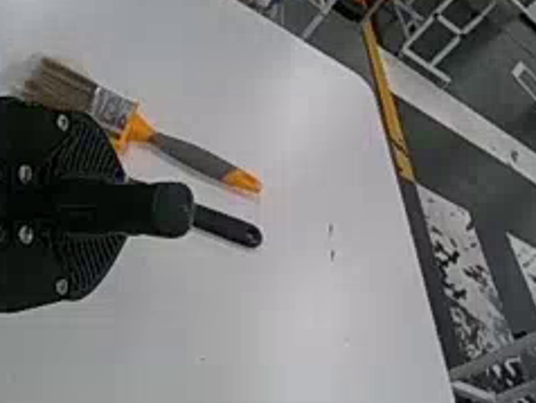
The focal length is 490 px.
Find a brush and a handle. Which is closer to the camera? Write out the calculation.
Brush: at (59, 88), depth ≈ 40.9 cm
Handle: at (179, 149), depth ≈ 45.5 cm
Compare the depths: 40.9 < 45.5
Closer to the camera: brush
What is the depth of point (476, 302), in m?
2.078
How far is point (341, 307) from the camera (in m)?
0.472
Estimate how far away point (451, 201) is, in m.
2.546
